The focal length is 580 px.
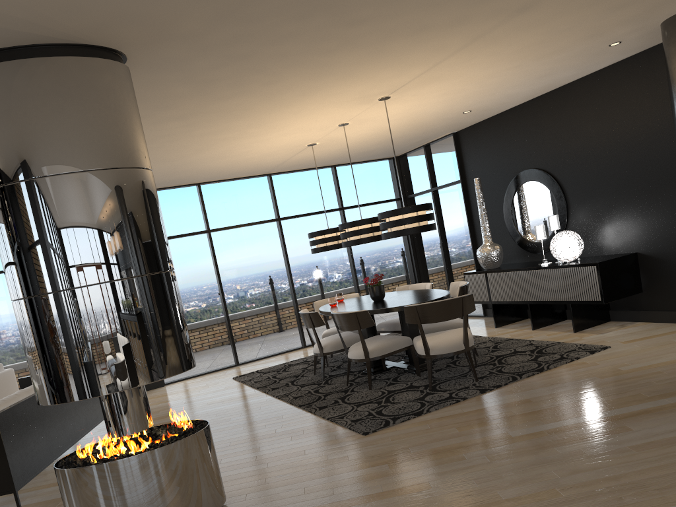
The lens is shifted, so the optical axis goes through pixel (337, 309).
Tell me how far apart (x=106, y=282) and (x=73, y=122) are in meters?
0.85

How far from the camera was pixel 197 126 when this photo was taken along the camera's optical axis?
5.23m

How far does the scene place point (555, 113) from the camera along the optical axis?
267 inches

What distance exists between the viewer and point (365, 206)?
31.5 feet

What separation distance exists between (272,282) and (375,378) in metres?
3.36

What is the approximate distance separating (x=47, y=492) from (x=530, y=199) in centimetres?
618

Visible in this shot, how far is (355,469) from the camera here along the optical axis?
3793 mm

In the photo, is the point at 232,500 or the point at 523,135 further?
the point at 523,135

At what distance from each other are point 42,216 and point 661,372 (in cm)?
441

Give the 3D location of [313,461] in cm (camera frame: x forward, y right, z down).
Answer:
(409, -17, 107)

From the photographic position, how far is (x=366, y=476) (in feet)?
11.9

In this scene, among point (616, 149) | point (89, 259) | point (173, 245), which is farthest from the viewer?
point (173, 245)

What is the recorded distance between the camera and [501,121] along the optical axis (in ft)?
24.8

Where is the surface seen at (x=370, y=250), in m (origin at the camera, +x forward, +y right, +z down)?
(9.64, 0.53, -0.97)

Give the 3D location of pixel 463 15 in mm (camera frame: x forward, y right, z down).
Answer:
(3768, 813, -1900)

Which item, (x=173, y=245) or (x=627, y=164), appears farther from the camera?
(x=173, y=245)

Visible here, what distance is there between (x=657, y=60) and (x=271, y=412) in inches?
198

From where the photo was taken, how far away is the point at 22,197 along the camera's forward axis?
3.01 metres

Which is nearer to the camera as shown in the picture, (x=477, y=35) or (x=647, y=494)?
(x=647, y=494)

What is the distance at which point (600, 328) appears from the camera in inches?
254

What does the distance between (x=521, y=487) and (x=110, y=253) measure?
2520 mm

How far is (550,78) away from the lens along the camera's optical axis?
6.15 meters

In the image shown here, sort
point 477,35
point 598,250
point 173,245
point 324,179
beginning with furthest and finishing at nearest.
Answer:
point 324,179, point 173,245, point 598,250, point 477,35
